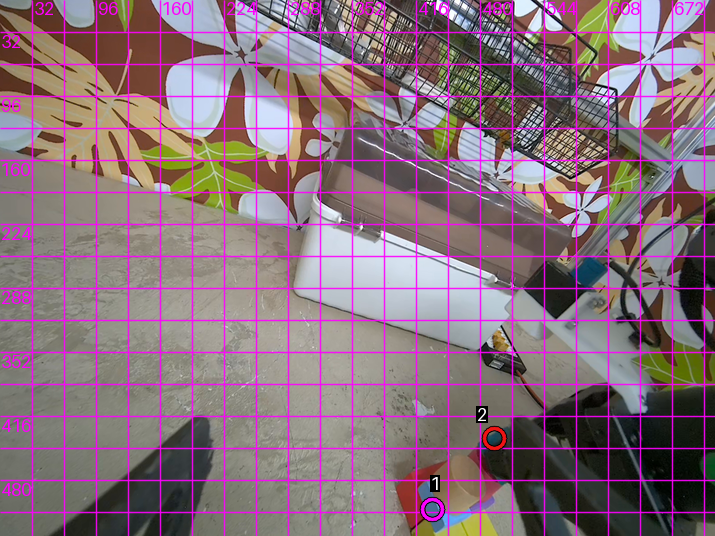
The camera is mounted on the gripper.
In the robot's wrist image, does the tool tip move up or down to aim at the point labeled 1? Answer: down
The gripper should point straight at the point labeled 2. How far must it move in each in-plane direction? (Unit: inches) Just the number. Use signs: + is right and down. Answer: 4.3, 5.2
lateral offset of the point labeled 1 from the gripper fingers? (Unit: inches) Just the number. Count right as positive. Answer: 2.3
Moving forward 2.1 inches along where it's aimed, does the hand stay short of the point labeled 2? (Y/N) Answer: Y
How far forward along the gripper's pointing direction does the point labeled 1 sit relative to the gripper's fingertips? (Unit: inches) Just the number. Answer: 2.6
